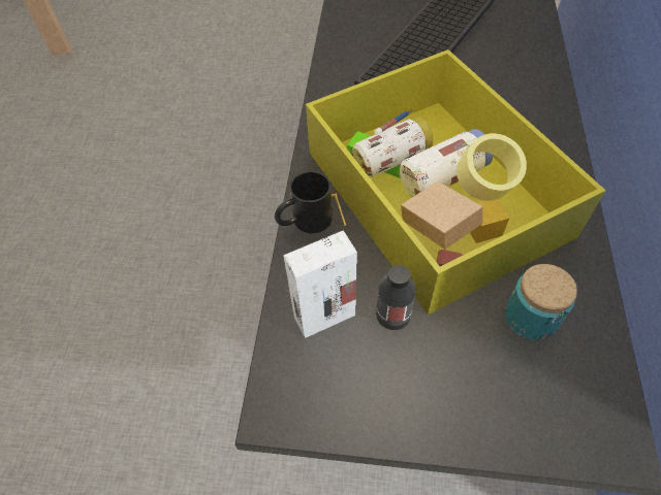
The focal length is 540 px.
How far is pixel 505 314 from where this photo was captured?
2.718 feet

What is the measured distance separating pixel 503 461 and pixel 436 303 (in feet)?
0.764

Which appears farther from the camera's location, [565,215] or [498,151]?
[498,151]

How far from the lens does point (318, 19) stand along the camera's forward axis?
2.482 m

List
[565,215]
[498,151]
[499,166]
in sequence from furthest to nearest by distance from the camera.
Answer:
[499,166] → [498,151] → [565,215]

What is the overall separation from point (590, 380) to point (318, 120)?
0.579 metres

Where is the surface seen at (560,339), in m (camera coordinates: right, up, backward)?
(0.341, -0.137, -0.813)

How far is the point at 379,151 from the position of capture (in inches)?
36.21

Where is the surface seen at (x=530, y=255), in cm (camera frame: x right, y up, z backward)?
(31.6, -1.2, -86.8)

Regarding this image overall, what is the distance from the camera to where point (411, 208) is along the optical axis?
2.768ft

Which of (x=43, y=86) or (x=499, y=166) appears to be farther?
(x=43, y=86)

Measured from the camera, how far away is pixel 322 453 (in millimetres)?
729

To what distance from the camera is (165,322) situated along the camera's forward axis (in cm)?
161.6

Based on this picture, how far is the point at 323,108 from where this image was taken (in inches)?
38.03

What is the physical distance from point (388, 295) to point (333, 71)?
0.624 m

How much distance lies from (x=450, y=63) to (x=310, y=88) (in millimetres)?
300

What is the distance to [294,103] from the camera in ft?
7.078
